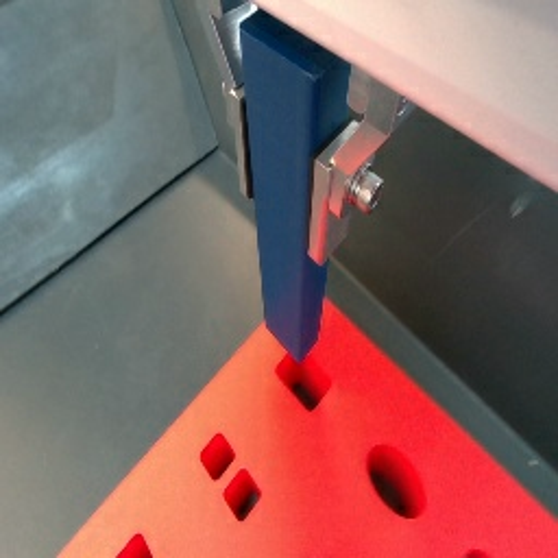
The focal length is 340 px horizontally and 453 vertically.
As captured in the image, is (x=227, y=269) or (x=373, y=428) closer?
(x=373, y=428)

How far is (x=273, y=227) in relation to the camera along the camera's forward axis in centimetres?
15.2

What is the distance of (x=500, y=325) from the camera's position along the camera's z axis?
24.2cm

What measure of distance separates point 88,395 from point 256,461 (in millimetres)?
175

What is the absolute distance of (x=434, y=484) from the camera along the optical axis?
0.654 feet

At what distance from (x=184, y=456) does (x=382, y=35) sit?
0.689ft

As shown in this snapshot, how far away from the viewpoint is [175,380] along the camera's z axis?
300 millimetres

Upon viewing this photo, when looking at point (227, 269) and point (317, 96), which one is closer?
point (317, 96)

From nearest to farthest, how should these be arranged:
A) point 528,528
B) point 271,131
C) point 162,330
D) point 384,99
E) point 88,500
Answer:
point 384,99 → point 271,131 → point 528,528 → point 88,500 → point 162,330

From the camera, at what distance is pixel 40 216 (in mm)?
363

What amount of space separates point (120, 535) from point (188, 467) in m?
0.047

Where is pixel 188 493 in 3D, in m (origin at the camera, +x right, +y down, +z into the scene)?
(-0.052, 0.100, 0.209)

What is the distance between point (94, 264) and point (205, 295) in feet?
0.441

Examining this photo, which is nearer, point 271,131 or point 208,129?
point 271,131

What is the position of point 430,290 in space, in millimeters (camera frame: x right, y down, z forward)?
(128, 7, 276)

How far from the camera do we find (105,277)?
0.361 meters

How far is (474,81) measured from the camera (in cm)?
6.3

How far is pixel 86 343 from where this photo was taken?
1.066 feet

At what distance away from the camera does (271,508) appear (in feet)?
0.660

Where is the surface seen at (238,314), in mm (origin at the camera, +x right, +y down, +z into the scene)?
(-33, 26, 326)

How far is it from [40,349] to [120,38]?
28.2 centimetres

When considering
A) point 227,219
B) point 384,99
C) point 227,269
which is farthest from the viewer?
point 227,219

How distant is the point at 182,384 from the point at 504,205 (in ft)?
0.868
